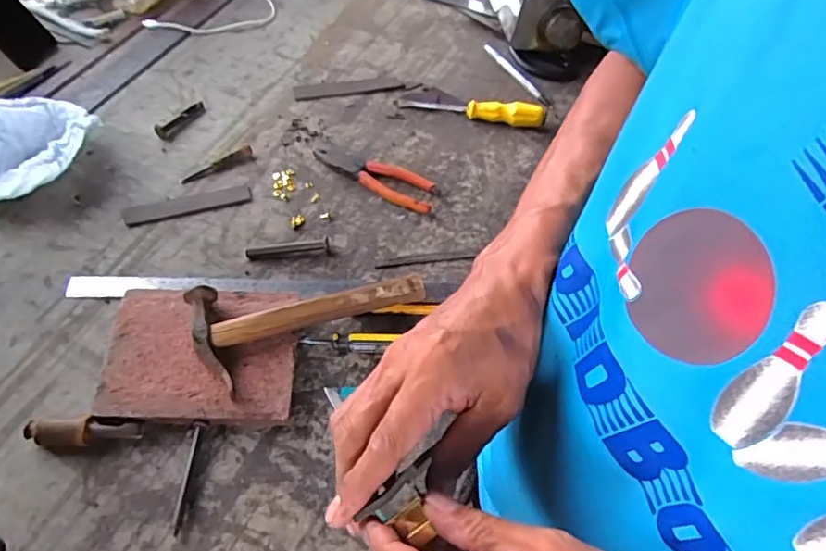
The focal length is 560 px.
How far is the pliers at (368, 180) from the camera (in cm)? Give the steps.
Opposite edges: (313, 149), (434, 194)
True size across the view ≈ 16.1 cm
Size in pixels = √((434 - 313)² + (194 - 149)²) = 129 px
Distance from the camera = focal length × true size / size in pixels = 560 × 16.1 / 129 = 69.9 cm
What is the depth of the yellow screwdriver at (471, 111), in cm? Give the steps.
Opposite edges: (398, 101), (546, 117)
True size across the view ≈ 20.2 cm
Size in pixels = √((546 - 398)² + (117 - 101)²) = 149 px
Distance from the camera = focal length × true size / size in pixels = 560 × 20.2 / 149 = 75.9 cm
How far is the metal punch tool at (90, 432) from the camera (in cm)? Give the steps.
Opposite edges: (23, 437), (142, 428)
True size across the view ≈ 10.7 cm
Size in pixels = √((142 - 23)² + (437 - 428)²) = 119 px
Distance from the camera = focal length × true size / size in pixels = 560 × 10.7 / 119 = 50.4 cm
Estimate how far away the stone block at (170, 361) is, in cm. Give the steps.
Opposite edges: (105, 359), (295, 359)
True size across the view ≈ 18.8 cm
Size in pixels = 295 - 105 = 190 px
Distance from the camera = focal length × true size / size in pixels = 560 × 18.8 / 190 = 55.4 cm
